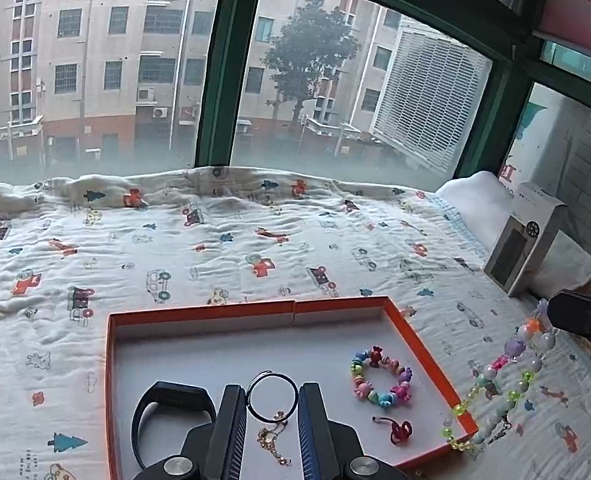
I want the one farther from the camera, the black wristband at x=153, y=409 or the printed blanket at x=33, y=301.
The printed blanket
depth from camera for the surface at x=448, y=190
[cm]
Roughly 75.1 cm
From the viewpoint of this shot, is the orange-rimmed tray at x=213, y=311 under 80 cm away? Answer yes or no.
Yes
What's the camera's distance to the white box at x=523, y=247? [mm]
Roughly 511 mm
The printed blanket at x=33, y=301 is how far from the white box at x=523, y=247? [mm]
Roughly 671 mm
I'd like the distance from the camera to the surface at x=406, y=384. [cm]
Roughly 32.1 cm
